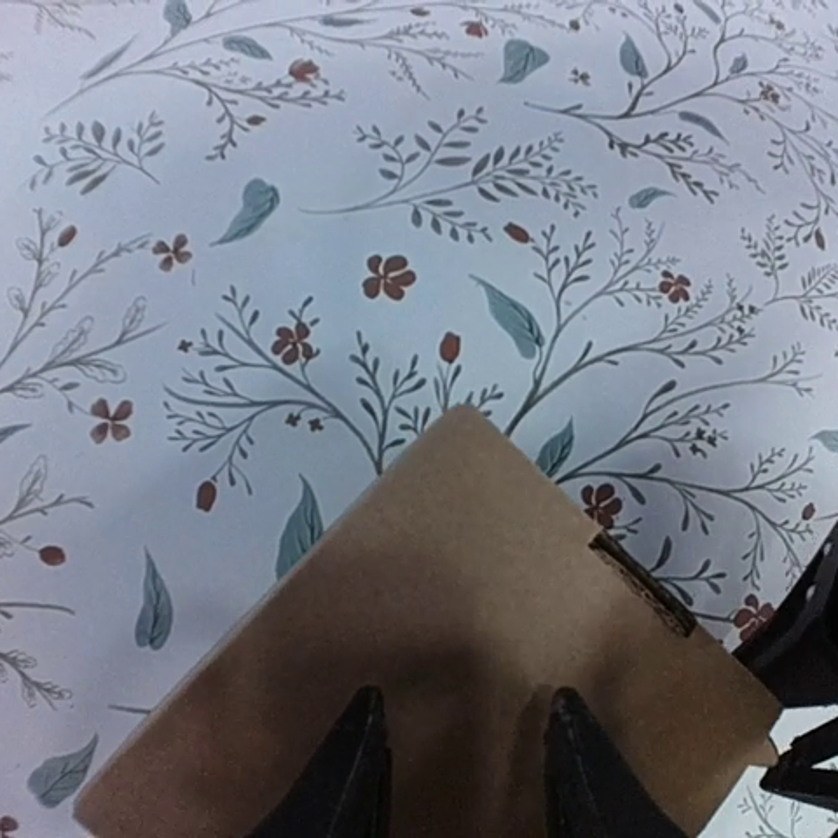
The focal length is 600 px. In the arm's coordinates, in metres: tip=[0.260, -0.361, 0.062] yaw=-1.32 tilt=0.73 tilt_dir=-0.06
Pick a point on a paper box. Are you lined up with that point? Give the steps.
Paper box: at (465, 592)
Spot straight below the gripper: (460, 710)
Error right in the image: about 0.000 m
Error up in the image: about 0.022 m
Image right, in the arm's axes = (cos(yaw), sin(yaw)) = (cos(-1.32), sin(-1.32)) = (0.248, -0.969)
Image up, in the arm's axes = (-sin(yaw), cos(yaw)) = (0.969, 0.248)
Move = error right * image right + error up * image up = 0.000 * (0.248, -0.969) + 0.022 * (0.969, 0.248) = (0.021, 0.005) m
Target = tip + move = (0.260, -0.361) + (0.021, 0.005) = (0.281, -0.356) m
Length of the move = sqrt(0.021^2 + 0.005^2) = 0.022 m
Lined up (within 0.02 m)? 0.022 >= 0.02, so no
